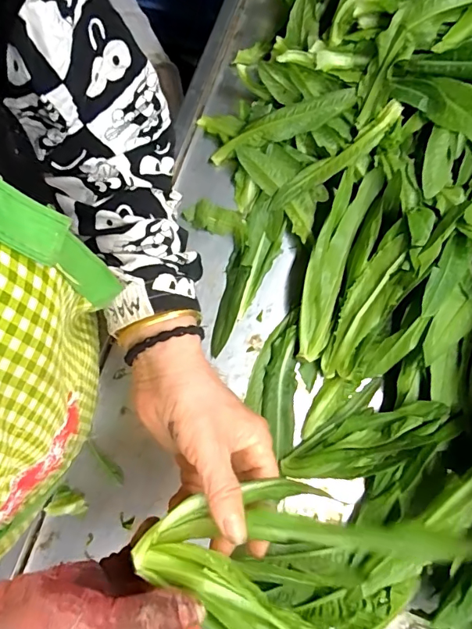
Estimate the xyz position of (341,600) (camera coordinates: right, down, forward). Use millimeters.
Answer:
(90, 244, 386)

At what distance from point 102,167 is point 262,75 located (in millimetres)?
259

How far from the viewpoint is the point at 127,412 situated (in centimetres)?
46.5

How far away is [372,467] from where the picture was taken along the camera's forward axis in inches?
16.70

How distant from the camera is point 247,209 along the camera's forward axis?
501 mm

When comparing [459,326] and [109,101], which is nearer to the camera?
[109,101]

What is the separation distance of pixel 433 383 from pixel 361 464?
10.1cm

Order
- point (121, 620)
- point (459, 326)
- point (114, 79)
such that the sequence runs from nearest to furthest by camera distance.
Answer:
point (121, 620) < point (114, 79) < point (459, 326)

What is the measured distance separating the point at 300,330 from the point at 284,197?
14.5 centimetres

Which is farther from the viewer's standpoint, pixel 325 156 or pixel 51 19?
pixel 325 156

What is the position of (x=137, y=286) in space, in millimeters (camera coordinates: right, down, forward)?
(-68, -20, 314)

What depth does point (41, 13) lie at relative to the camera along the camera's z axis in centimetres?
22.2

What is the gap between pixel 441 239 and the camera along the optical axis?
41.7 cm

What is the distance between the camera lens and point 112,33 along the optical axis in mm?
272

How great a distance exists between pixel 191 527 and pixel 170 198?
0.24 m

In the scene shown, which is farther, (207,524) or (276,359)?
(276,359)

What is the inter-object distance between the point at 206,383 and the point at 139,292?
78 millimetres

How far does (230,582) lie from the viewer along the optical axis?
0.950 ft

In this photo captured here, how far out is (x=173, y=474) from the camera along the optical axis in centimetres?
44.1

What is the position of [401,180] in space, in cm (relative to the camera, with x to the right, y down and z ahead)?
(16.5, -13.4, 45.3)

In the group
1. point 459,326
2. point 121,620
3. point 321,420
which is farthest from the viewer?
point 321,420

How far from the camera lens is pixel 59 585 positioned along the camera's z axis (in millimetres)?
274

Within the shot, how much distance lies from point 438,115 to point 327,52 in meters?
0.13
